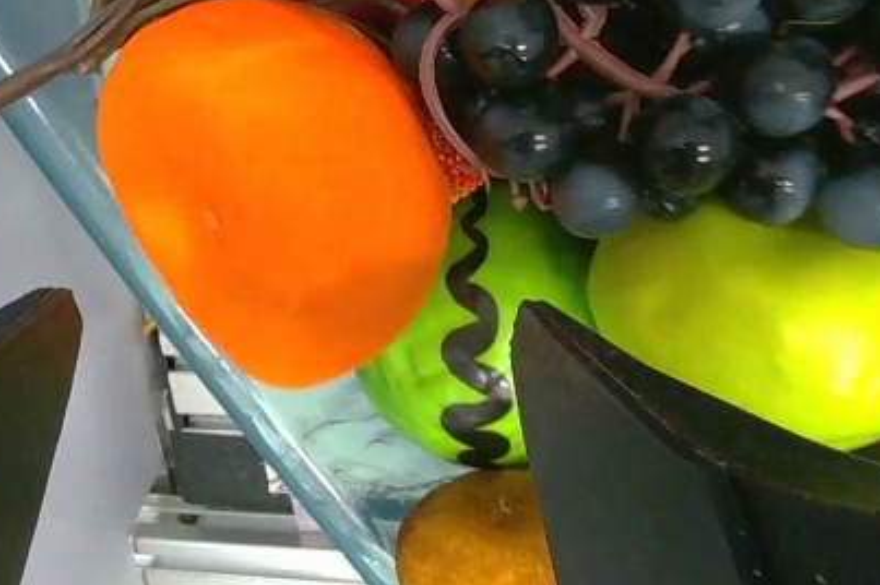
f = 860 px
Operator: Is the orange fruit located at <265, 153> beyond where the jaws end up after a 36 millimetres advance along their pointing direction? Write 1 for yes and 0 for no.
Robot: 0
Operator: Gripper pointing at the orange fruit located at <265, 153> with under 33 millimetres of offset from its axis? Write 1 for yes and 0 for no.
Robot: 1
